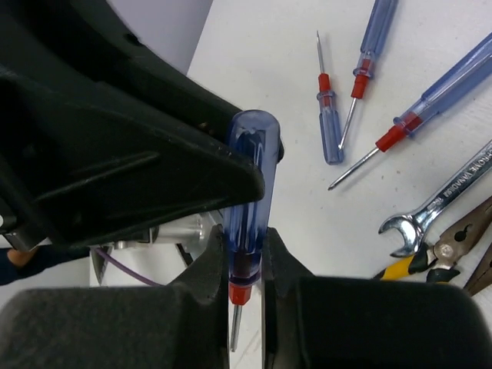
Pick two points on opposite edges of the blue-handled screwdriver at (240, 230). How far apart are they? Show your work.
Actual size ≈ 1.8 cm
Edges: (223, 228), (265, 233)
Size in the image = √((265 - 223)² + (233 - 228)²) = 42 px
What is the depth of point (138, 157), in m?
0.100
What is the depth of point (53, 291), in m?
0.035
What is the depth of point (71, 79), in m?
0.094
